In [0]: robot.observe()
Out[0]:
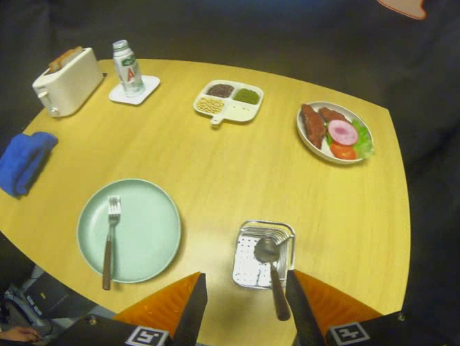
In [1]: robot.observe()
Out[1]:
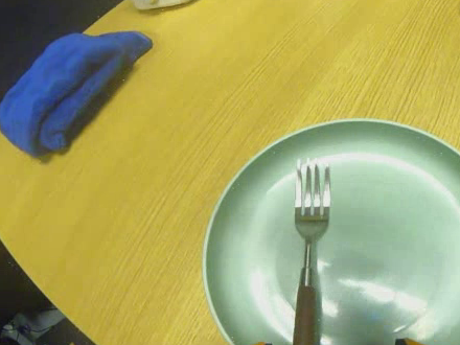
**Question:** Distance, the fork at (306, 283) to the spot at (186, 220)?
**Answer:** About 4.7 inches apart.

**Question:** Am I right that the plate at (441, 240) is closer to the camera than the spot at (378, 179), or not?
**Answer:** Yes.

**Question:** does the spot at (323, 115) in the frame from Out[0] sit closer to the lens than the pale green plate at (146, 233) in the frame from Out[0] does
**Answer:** No.

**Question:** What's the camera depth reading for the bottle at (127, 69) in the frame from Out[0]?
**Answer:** Depth: 19.7 inches.

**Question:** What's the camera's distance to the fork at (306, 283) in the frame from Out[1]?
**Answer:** Estimated at 7.9 inches.

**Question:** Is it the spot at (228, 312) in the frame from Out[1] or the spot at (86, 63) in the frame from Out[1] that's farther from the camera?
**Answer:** The spot at (86, 63) in the frame from Out[1] is farther.

